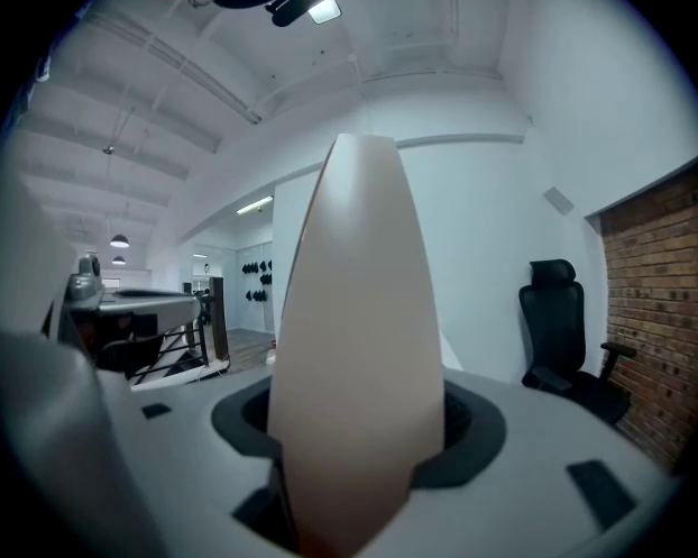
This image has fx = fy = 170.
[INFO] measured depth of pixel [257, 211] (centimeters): 396
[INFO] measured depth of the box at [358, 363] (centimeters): 7
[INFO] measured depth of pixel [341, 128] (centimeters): 126
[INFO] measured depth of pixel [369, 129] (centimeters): 117
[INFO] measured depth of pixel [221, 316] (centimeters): 201
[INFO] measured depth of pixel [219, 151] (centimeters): 214
